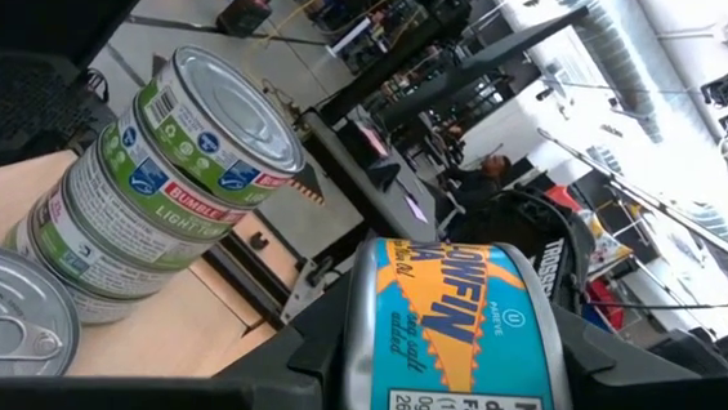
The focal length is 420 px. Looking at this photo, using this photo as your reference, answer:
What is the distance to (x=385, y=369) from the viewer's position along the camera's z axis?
0.065 metres

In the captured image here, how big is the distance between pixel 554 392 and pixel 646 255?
14.729 ft

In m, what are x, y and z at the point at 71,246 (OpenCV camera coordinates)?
(-0.152, 0.022, 0.220)

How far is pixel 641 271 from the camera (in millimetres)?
3688

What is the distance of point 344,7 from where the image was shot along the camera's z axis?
144.95 inches

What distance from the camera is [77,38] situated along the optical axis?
1.327 meters

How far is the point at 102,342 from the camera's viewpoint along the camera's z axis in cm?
24.2

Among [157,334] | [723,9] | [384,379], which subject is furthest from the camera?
[723,9]

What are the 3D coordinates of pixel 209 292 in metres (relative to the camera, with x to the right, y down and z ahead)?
(-0.123, 0.070, 0.335)

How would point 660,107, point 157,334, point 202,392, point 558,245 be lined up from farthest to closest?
point 660,107 → point 558,245 → point 157,334 → point 202,392

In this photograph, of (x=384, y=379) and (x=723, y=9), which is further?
(x=723, y=9)

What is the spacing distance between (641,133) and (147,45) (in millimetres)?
3774

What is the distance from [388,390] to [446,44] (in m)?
0.913

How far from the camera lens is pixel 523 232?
45.9cm

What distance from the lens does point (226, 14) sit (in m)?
3.202

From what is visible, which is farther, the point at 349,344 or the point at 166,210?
the point at 166,210

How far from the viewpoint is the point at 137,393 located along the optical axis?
1.38 inches

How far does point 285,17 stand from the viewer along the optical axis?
12.089 feet

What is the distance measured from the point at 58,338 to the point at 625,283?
441.9 cm

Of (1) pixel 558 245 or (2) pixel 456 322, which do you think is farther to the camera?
(1) pixel 558 245

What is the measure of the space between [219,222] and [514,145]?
13.469ft

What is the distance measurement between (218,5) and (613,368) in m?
3.854

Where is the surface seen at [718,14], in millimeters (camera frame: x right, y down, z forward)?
(2249, -1207, 2579)
